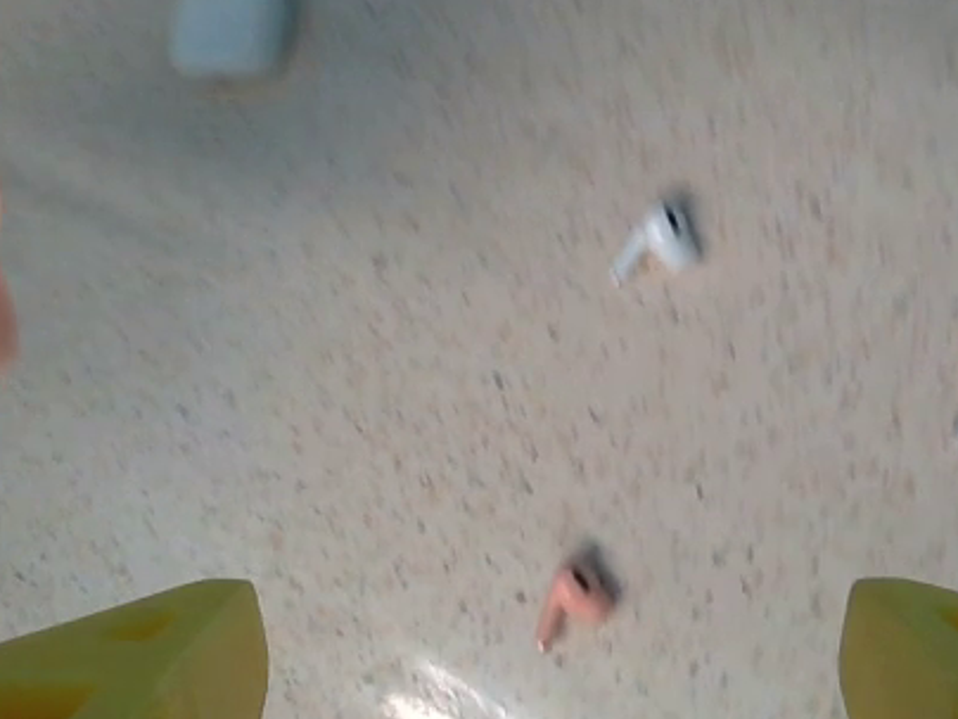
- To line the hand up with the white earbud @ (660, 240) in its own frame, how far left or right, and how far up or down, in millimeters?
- Right: 38 mm, then down: 50 mm
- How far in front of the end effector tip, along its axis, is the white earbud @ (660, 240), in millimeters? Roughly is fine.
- 210 mm
